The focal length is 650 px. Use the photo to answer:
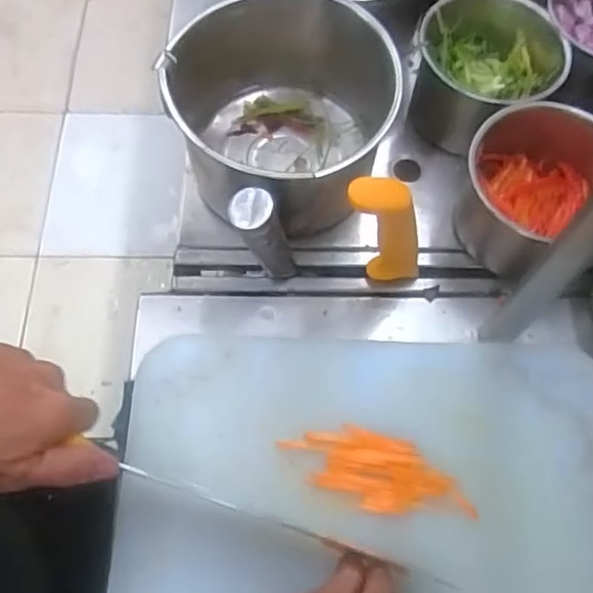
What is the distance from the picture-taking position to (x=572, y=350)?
493mm

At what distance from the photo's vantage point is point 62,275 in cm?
138.3

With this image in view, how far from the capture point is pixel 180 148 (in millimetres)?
1448

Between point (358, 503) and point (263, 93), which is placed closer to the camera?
point (358, 503)

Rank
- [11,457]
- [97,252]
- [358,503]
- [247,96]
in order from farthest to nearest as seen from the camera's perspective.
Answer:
[97,252], [247,96], [358,503], [11,457]

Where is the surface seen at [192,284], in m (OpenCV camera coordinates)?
(-0.084, -0.010, 0.528)

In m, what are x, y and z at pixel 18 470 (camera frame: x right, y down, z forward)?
(-0.148, 0.092, 0.354)

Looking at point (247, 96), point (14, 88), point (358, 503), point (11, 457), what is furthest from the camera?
point (14, 88)

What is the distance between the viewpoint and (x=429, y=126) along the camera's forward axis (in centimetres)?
60.9

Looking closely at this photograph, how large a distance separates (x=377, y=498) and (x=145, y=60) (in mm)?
1306

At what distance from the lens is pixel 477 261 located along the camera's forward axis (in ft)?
1.784

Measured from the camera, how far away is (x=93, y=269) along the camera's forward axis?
1373 mm

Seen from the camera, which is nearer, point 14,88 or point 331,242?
point 331,242

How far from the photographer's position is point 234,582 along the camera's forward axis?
0.430 m

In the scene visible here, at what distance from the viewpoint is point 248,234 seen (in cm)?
44.2

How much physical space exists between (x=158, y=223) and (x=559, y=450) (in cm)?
109.1

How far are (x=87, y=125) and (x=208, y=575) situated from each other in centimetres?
128.0

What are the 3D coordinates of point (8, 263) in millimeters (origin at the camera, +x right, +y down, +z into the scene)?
(-615, -72, 1402)

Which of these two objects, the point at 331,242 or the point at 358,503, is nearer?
the point at 358,503

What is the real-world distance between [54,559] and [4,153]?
1.262m

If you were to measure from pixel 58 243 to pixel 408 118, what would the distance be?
1.014 metres

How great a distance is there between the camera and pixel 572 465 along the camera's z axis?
1.509 ft

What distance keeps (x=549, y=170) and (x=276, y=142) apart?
0.235 meters
